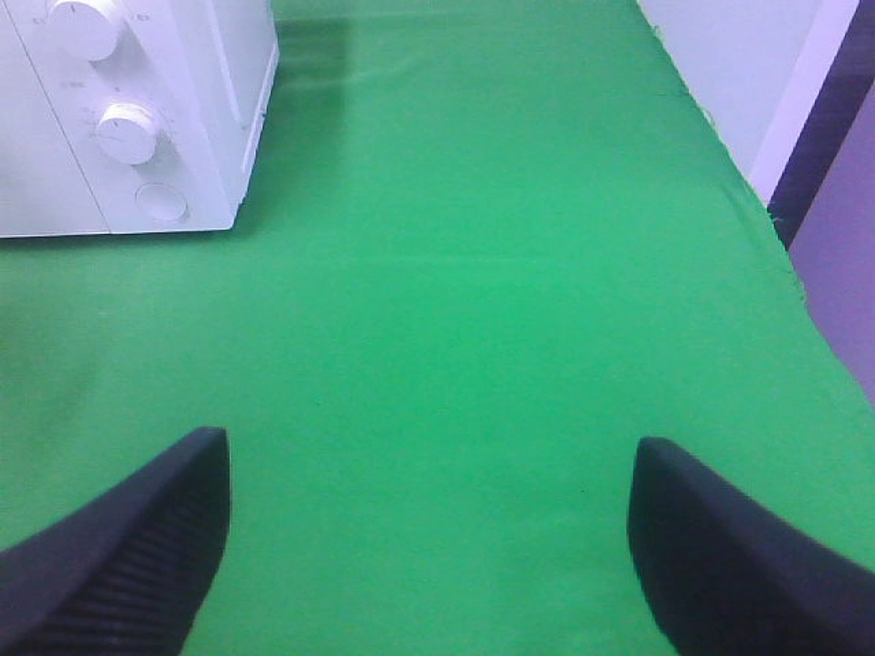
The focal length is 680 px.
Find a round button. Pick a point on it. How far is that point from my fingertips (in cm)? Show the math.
Where the fingertips would meet: at (439, 480), depth ≈ 12.0 cm
Round button: at (84, 26), depth ≈ 39.2 cm
Ahead = object depth − fingertip depth = 39.2 − 12.0 = 27.2 cm
Right of the fingertips ≈ -20.2 cm
Down from the fingertips ≈ -18.8 cm
Total distance = √(ahead² + right² + down²) = √(27.2² + (-20.2)² + (-18.8)²) = 38.7 cm
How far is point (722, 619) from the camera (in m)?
0.091
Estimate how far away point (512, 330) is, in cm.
46.4
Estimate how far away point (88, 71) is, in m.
0.428
